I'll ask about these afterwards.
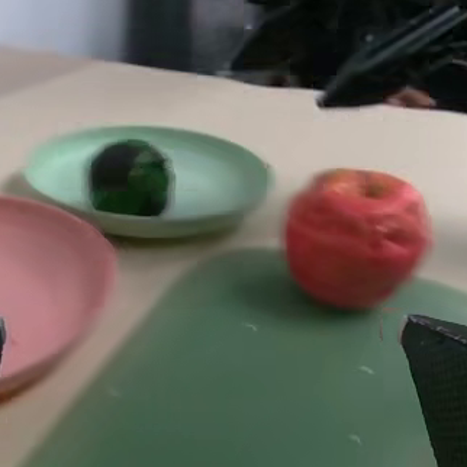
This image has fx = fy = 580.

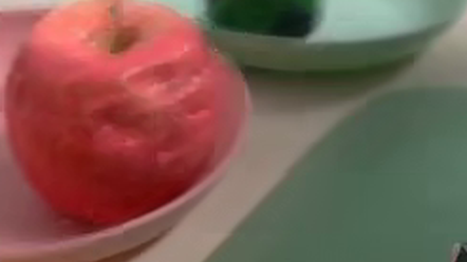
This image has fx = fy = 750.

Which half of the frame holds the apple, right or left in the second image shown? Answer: Left.
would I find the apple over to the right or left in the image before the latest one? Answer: Right.
